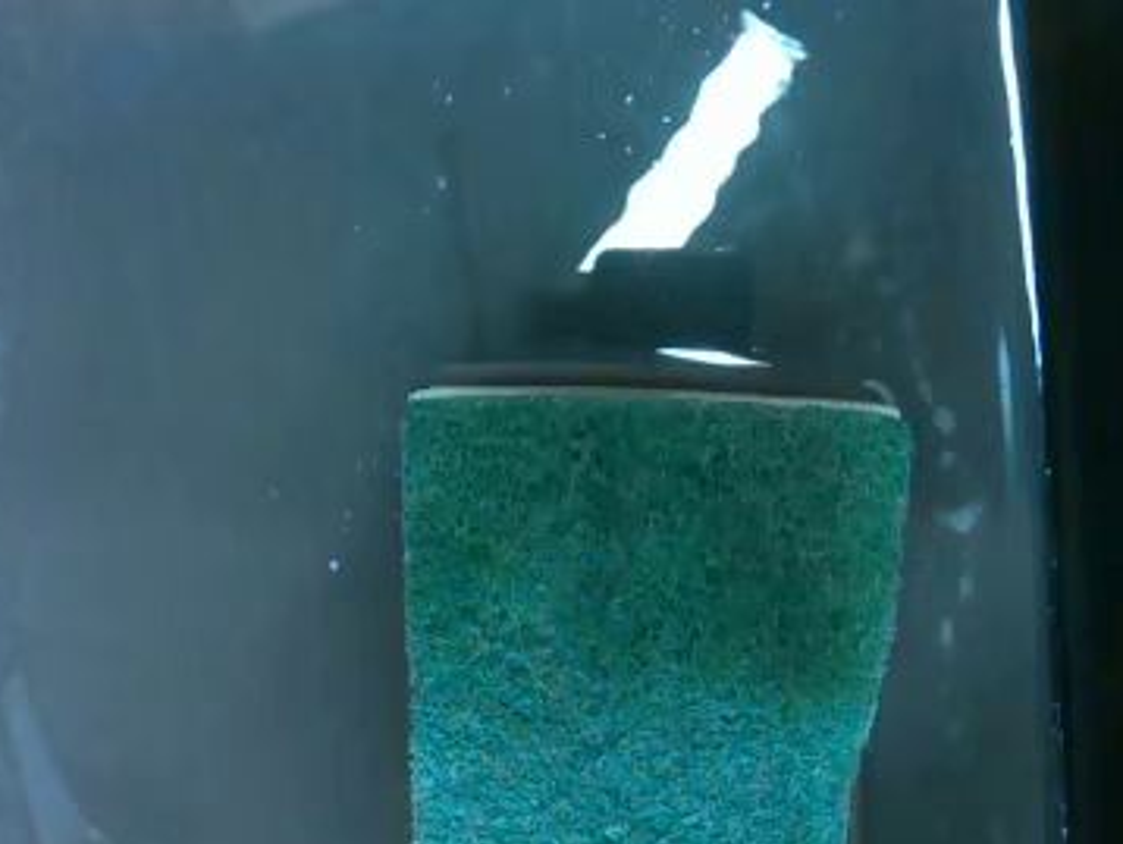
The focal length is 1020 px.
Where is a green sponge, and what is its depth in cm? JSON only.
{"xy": [654, 534], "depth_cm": 10.6}
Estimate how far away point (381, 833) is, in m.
0.150
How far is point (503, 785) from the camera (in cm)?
11.3
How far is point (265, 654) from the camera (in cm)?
14.5
